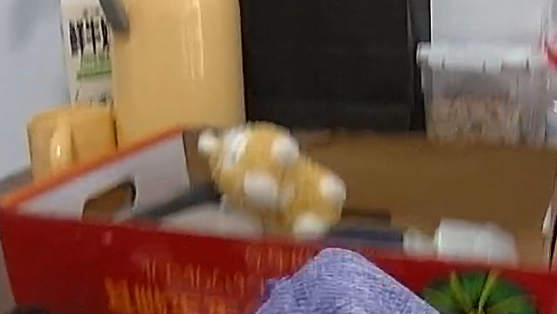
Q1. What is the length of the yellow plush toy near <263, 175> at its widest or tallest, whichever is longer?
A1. Around 9.6 cm

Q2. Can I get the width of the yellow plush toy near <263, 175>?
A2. Around 5.2 cm

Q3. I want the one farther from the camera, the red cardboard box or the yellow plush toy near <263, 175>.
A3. The yellow plush toy

